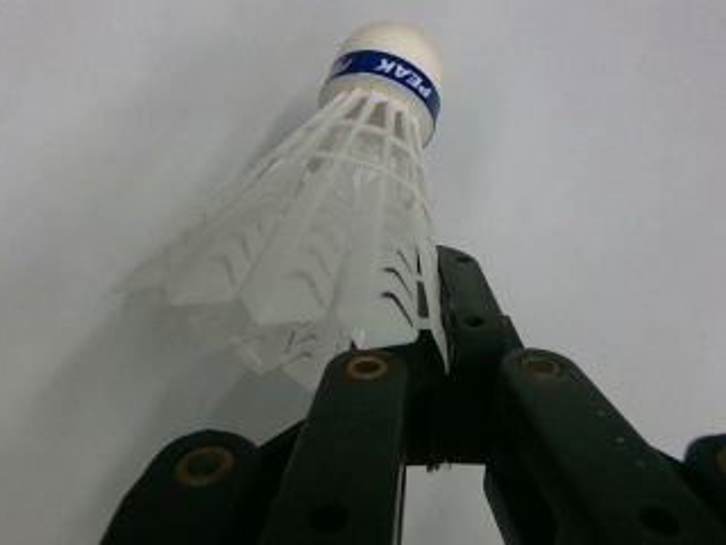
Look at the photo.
What is the true 3D distance from the white plastic shuttlecock located at (341, 239) to the surface at (647, 278)? Answer: 4.2 in
which one closer to camera, the white plastic shuttlecock located at (341, 239) or the surface at (647, 278)? Answer: The white plastic shuttlecock located at (341, 239)
What's the distance to the surface at (80, 148) from the camera position? Answer: 5.6 in
Camera distance of the surface at (461, 107)? Answer: 6.0 in
What distance is the surface at (91, 487) from the camera at? Answer: 5.0 in
Which one's nearer, the surface at (386, 323) or the surface at (697, 51)? Answer: The surface at (386, 323)
